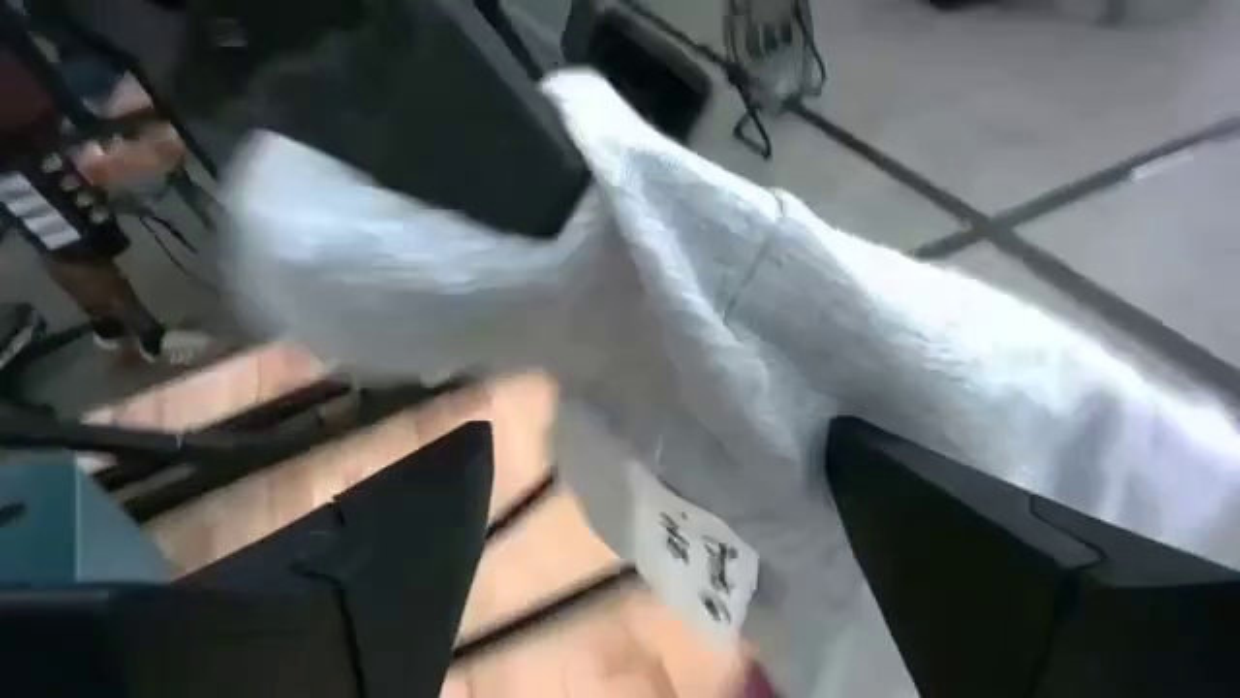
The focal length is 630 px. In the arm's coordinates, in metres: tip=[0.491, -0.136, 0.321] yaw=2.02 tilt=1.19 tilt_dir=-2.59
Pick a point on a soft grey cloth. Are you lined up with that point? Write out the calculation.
Soft grey cloth: at (777, 332)
Going straight down, the gripper lands at: (678, 454)
Gap right in the image ≈ 0.020 m
Gap up in the image ≈ 0.006 m
Image right, in the arm's axes = (cos(yaw), sin(yaw)) = (cos(2.02), sin(2.02)) = (-0.434, 0.901)
Image up, in the arm's axes = (-sin(yaw), cos(yaw)) = (-0.901, -0.434)
Move = gap right × image right + gap up × image up = 0.020 × (-0.434, 0.901) + 0.006 × (-0.901, -0.434) = (-0.014, 0.015) m
Target = tip + move = (0.491, -0.136) + (-0.014, 0.015) = (0.477, -0.121) m
Length of the move = √((-0.014)² + 0.015²) = 0.021 m
Lined up (within 0.02 m)? 0.021 ≥ 0.02, so no
